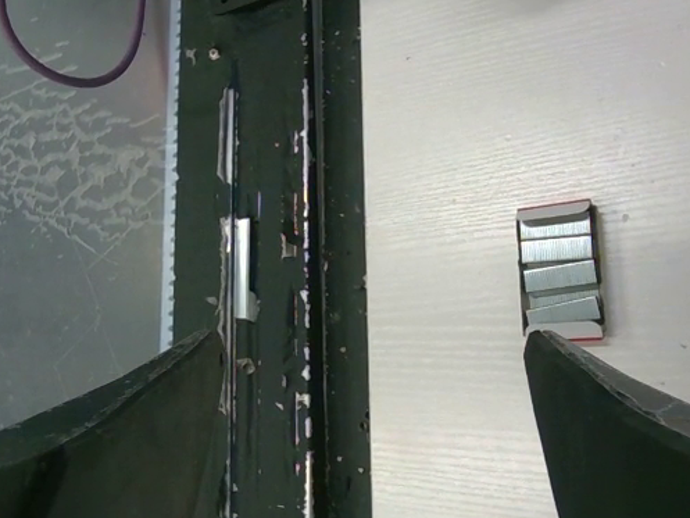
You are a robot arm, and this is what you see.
| proximity winner the spot at (550, 404) vs the spot at (593, 210) | The spot at (550, 404) |
| the spot at (686, 99) camera distance | 29 cm |
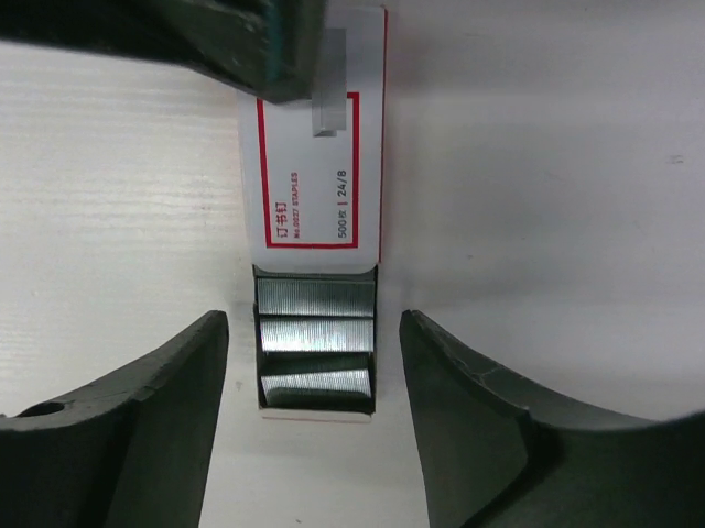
| proximity winner the spot at (109, 402) vs the spot at (357, 146) | The spot at (109, 402) |
| the spot at (44, 128) camera distance | 14 cm |
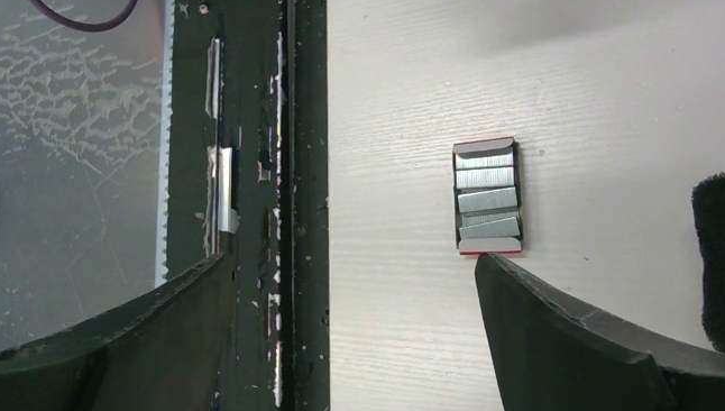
| proximity winner the spot at (549, 21) vs the spot at (98, 256) | The spot at (549, 21) |
| the spot at (392, 312) camera distance | 33 cm |
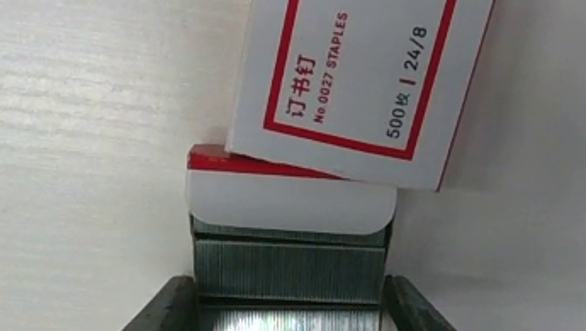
| the spot at (576, 233) camera distance | 15 cm |
